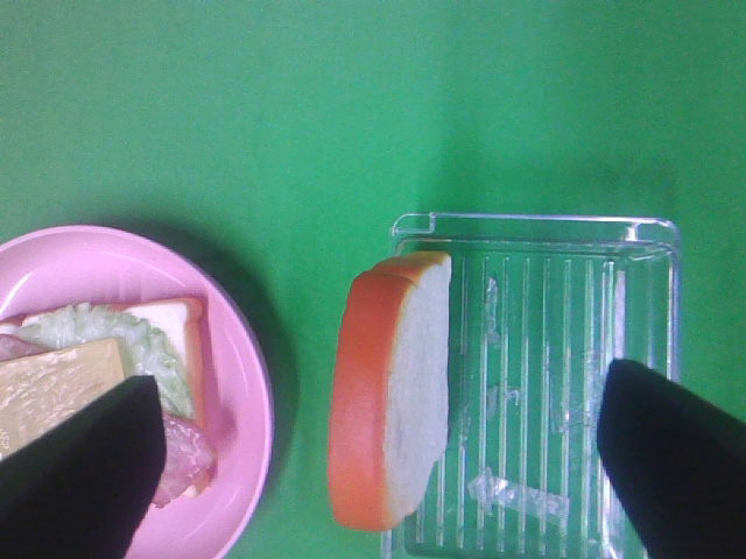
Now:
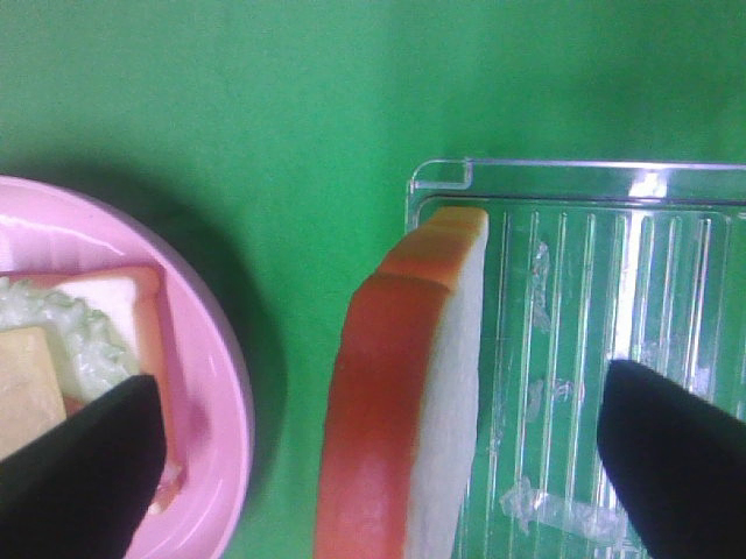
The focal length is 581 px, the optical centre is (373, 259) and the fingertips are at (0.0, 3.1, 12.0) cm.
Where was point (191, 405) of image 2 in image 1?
[222, 410]
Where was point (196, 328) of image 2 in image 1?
[230, 346]
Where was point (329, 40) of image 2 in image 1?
[334, 132]
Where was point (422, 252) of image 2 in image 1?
[396, 264]
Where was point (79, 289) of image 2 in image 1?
[144, 312]
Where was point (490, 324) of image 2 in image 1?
[455, 342]
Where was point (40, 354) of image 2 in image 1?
[113, 361]
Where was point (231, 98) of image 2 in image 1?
[262, 173]
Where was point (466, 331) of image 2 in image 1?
[431, 325]
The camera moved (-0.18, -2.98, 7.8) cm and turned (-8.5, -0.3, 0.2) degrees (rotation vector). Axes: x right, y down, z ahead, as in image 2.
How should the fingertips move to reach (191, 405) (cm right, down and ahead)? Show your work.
Same point in image 1: (222, 410)
Lens distortion: small
Without the rotation = (222, 410) rotated by (8.5, 0.3, -0.2) degrees = (230, 321)
Shift in y = 321 − 405 = -84 px
Pixels from centre = 321 − 259 = 62 px
Depth = (focal length × move down − pixels from centre × move ahead) ÷ shift = (581 × (-2.98) − 62 × 7.8) ÷ (-84) = (-1731.38 − 483.6) ÷ (-84) = -2214.98 ÷ (-84) = 26.4 cm
Right of the camera = (x − centre x) × depth ÷ focal length = (191 − 373) × 26.4 ÷ 581 = -8.3 cm
Down from the camera = (y − centre y) × depth ÷ focal length = (405 − 259) × 26.4 ÷ 581 = 6.6 cm
From the fingertips = (right, down, depth) − fingertips = (-8.3, 6.6, 26.4) − (0.0, 3.1, 12.0) = (-8.3, 3.5, 14.4) cm
Would the fingertips close on that exact spot? no
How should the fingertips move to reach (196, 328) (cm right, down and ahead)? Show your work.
Same point in image 1: (230, 346)
Lens distortion: small
Without the rotation = (230, 346) rotated by (8.5, 0.3, -0.2) degrees = (235, 260)
Shift in y = 260 − 328 = -68 px
Pixels from centre = 260 − 259 = 1 px
Depth = (focal length × move down − pixels from centre × move ahead) ÷ shift = (581 × (-2.98) − 1 × 7.8) ÷ (-68) = (-1731.38 − 7.8) ÷ (-68) = -1739.18 ÷ (-68) = 25.6 cm
Right of the camera = (x − centre x) × depth ÷ focal length = (196 − 373) × 25.6 ÷ 581 = -7.8 cm
Down from the camera = (y − centre y) × depth ÷ focal length = (328 − 259) × 25.6 ÷ 581 = 3.0 cm
From the fingertips = (right, down, depth) − fingertips = (-7.8, 3.0, 25.6) − (0.0, 3.1, 12.0) = (-7.8, -0.1, 13.6) cm
Would the fingertips close on that exact spot? no
